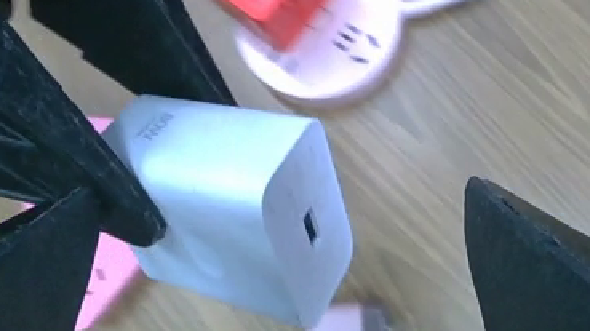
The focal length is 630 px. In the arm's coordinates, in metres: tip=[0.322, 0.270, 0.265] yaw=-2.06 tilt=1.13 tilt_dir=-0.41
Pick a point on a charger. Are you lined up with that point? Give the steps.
Charger: pixel (243, 215)
Where the gripper would land if lowered vertically: (279, 196)
Offset right in the picture ~ -0.008 m
Offset up in the picture ~ -0.004 m
Picture right, in the arm's axes = (cos(yaw), sin(yaw)) = (cos(-2.06), sin(-2.06)) = (-0.470, -0.883)
Picture up, in the arm's axes = (-sin(yaw), cos(yaw)) = (0.883, -0.470)
Move = offset right * picture right + offset up * picture up = -0.008 * (-0.470, -0.883) + (-0.004) * (0.883, -0.470) = (0.000, 0.009) m
Goal = tip + move = (0.322, 0.270) + (0.000, 0.009) = (0.322, 0.279) m
Distance to move = sqrt(0.000**2 + 0.009**2) = 0.009 m
Lined up (within 0.02 m)? 0.009 < 0.02, so yes
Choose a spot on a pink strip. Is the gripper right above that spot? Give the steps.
Pink strip: pixel (101, 290)
Where the gripper would land if lowered vertically: (279, 196)
Offset right in the picture ~ -0.153 m
Offset up in the picture ~ -0.026 m
Picture right, in the arm's axes = (cos(yaw), sin(yaw)) = (cos(-2.06), sin(-2.06)) = (-0.470, -0.883)
Picture up, in the arm's axes = (-sin(yaw), cos(yaw)) = (0.883, -0.470)
Move = offset right * picture right + offset up * picture up = -0.153 * (-0.470, -0.883) + (-0.026) * (0.883, -0.470) = (0.049, 0.147) m
Goal = tip + move = (0.322, 0.270) + (0.049, 0.147) = (0.371, 0.417) m
Distance to move = sqrt(0.049**2 + 0.147**2) = 0.155 m
Lined up (within 0.02 m)? 0.155 >= 0.02, so no
